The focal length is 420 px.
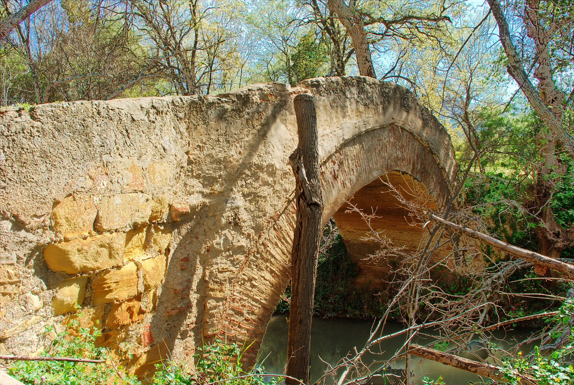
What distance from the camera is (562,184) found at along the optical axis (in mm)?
6871

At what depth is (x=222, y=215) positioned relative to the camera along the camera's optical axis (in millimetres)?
3039

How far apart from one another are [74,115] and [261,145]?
143 centimetres

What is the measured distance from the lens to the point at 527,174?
655cm

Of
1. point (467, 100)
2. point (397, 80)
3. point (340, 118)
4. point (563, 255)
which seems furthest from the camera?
point (397, 80)

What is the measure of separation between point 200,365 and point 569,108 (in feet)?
22.5

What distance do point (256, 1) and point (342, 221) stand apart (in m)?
9.51

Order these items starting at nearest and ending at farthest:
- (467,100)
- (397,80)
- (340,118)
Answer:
1. (340,118)
2. (467,100)
3. (397,80)

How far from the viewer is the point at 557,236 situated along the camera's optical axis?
23.7 feet

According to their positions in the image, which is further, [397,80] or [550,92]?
[397,80]

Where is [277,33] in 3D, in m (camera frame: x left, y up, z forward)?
(0.31, 5.36, 14.09)

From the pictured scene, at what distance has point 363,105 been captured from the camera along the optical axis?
4.39 m

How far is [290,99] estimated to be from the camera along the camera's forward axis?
11.4ft

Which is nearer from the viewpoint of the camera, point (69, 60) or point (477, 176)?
point (477, 176)

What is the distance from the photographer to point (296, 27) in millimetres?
12117

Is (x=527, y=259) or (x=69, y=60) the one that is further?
(x=69, y=60)

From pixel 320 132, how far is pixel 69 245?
2286 mm

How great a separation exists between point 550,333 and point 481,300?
77 centimetres

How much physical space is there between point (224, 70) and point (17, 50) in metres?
5.55

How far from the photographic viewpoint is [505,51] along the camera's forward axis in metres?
6.57

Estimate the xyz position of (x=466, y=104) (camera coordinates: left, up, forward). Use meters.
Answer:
(-2.17, 1.06, 5.04)

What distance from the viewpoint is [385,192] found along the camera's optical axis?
5.44m

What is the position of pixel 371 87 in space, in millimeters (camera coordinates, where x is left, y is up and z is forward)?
(-923, 1137, 4547)
